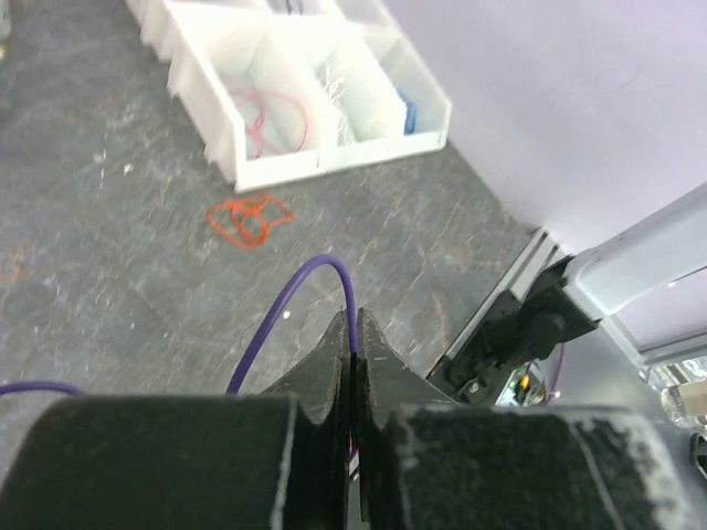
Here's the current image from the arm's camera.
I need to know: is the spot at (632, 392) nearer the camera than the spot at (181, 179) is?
no
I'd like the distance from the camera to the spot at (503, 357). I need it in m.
0.521
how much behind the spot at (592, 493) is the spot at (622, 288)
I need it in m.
0.376
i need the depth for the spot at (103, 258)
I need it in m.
0.356
